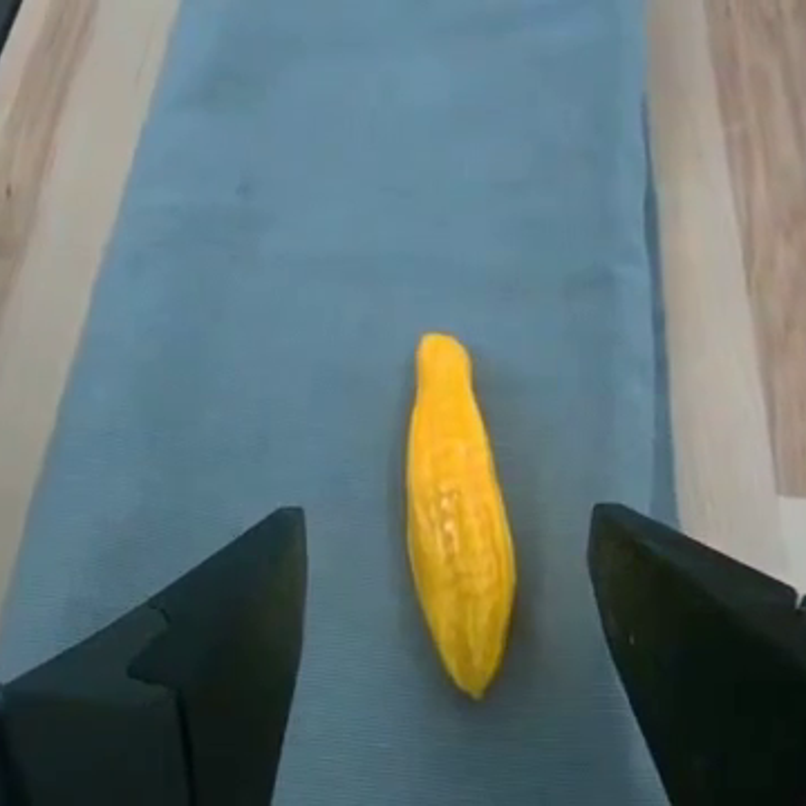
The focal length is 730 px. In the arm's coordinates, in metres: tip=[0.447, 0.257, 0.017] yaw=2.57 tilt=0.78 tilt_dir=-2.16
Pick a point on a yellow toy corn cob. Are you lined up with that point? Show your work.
Yellow toy corn cob: at (462, 545)
Where the gripper would land if lowered vertically: (443, 549)
Error right in the picture ≈ 0.002 m
Error up in the picture ≈ 0.000 m
Picture right, in the arm's axes = (cos(yaw), sin(yaw)) = (cos(2.57), sin(2.57)) = (-0.841, 0.541)
Picture up, in the arm's axes = (-sin(yaw), cos(yaw)) = (-0.541, -0.841)
Move = error right × picture right + error up × picture up = 0.002 × (-0.841, 0.541) + 0.000 × (-0.541, -0.841) = (-0.002, 0.001) m
New position = tip + move = (0.447, 0.257) + (-0.002, 0.001) = (0.445, 0.258) m
Distance to move = √((-0.002)² + 0.001²) = 0.002 m
Lined up (within 0.02 m)? 0.002 < 0.02, so yes
